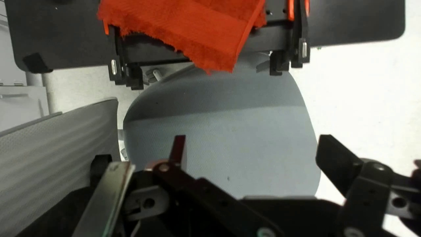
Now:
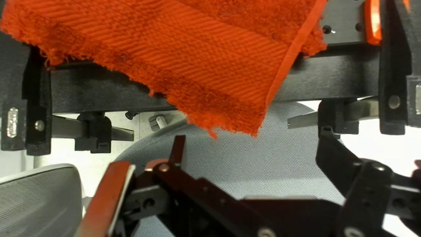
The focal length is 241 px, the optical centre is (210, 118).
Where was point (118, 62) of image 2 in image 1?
[158, 33]
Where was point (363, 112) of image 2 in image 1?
[285, 56]
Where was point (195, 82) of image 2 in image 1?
[198, 43]
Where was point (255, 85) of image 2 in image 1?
[230, 44]
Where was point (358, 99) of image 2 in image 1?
[287, 50]
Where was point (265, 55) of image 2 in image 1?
[235, 27]
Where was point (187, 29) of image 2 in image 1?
[194, 14]
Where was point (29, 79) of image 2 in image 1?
[116, 45]
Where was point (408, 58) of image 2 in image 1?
[298, 30]
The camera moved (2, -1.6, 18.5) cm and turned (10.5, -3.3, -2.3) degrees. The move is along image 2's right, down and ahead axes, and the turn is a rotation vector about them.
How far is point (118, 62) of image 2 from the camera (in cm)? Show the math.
Match in image 1: (158, 33)
Lens distortion: small
Corrected for the turn = (158, 33) rotated by (-10.5, 3.3, 2.3) degrees = (177, 79)
Shift in x = 177 − 118 = 59 px
Pixels from centre = 177 − 210 = -33 px
Depth = (focal length × move right − pixels from centre × move ahead) / shift = (241 × 2 − (-33) × 18.5) / 59 = (482 − (-610.5)) / 59 = 1092.5 / 59 = 18.5 cm
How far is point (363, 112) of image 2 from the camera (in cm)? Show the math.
Match in image 1: (285, 56)
Lens distortion: small
Corrected for the turn = (285, 56) rotated by (-10.5, 3.3, 2.3) degrees = (300, 104)
Shift in x = 300 − 363 = -63 px
Pixels from centre = 300 − 210 = 90 px
Depth = (focal length × move right − pixels from centre × move ahead) / shift = (241 × 2 − 90 × 18.5) / (-63) = (482 − 1665) / (-63) = -1183 / (-63) = 18.8 cm
